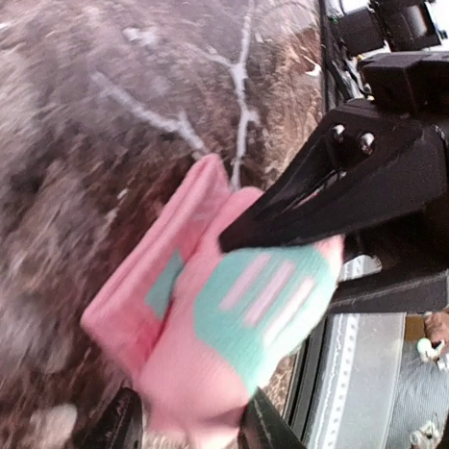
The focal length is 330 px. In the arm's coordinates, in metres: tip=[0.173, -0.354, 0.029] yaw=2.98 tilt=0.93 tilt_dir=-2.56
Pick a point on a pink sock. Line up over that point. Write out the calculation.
Pink sock: pixel (124, 317)
Spot straight below the gripper: (188, 397)
Error right in the picture ≈ -0.013 m
Error up in the picture ≈ 0.025 m
Picture right, in the arm's axes = (cos(yaw), sin(yaw)) = (cos(2.98), sin(2.98)) = (-0.987, 0.161)
Picture up, in the arm's axes = (-sin(yaw), cos(yaw)) = (-0.161, -0.987)
Move = error right × picture right + error up × picture up = -0.013 × (-0.987, 0.161) + 0.025 × (-0.161, -0.987) = (0.009, -0.027) m
Goal = tip + move = (0.173, -0.354) + (0.009, -0.027) = (0.182, -0.381) m
Length of the move = √(0.009² + (-0.027)²) = 0.028 m
Lined up before moving (within 0.02 m)? 0.028 ≥ 0.02, so no
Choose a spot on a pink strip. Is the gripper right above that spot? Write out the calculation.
Pink strip: pixel (284, 272)
Spot straight below the gripper: (188, 397)
Error right in the picture ≈ 0.018 m
Error up in the picture ≈ 0.038 m
Picture right, in the arm's axes = (cos(yaw), sin(yaw)) = (cos(2.98), sin(2.98)) = (-0.987, 0.161)
Picture up, in the arm's axes = (-sin(yaw), cos(yaw)) = (-0.161, -0.987)
Move = error right × picture right + error up × picture up = 0.018 × (-0.987, 0.161) + 0.038 × (-0.161, -0.987) = (-0.024, -0.035) m
Goal = tip + move = (0.173, -0.354) + (-0.024, -0.035) = (0.149, -0.389) m
Length of the move = √((-0.024)² + (-0.035)²) = 0.042 m
Lined up (within 0.02 m)? 0.042 ≥ 0.02, so no
